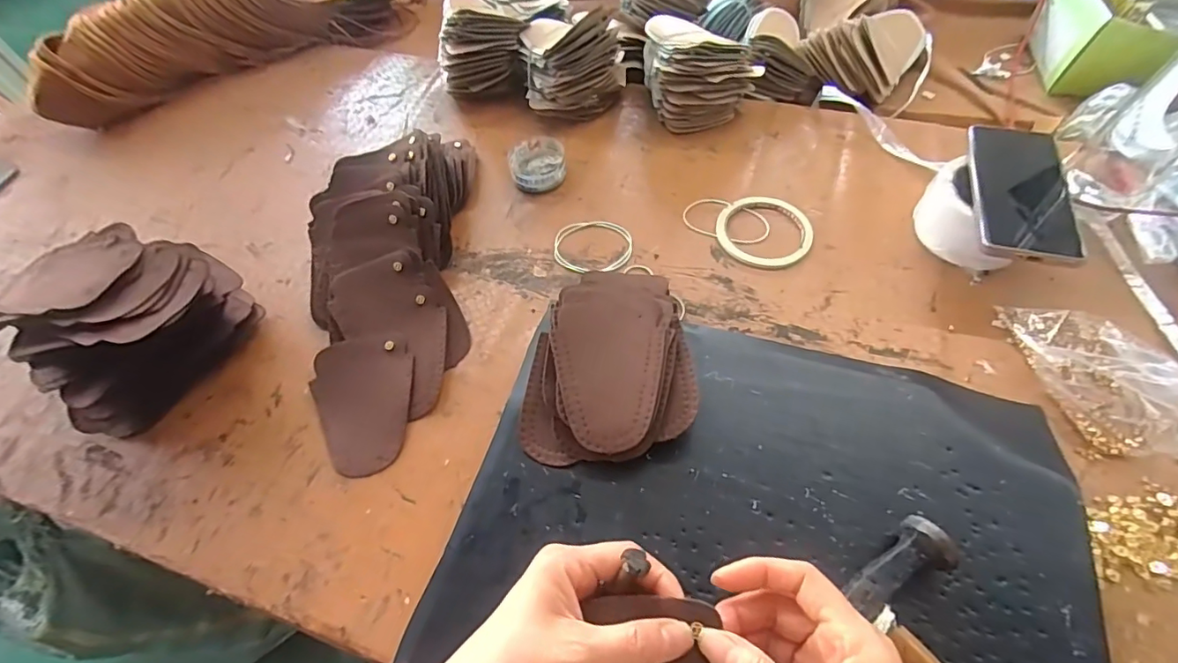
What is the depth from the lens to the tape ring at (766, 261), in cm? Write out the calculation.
Edge pixels: (715, 233), (813, 233)
True span across the line of sight ≈ 10.2 cm
Apparent span = 813 - 715 = 98 px
Focal length ≈ 510 px
Distance = focal length * true span / apparent span = 510 * 10.2 / 98 = 53.1 cm
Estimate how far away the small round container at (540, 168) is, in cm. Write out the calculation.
Edge pixels: (508, 164), (566, 164)
True span across the line of sight ≈ 6.7 cm
Apparent span = 566 - 508 = 58 px
Distance = focal length * true span / apparent span = 510 * 6.7 / 58 = 58.9 cm
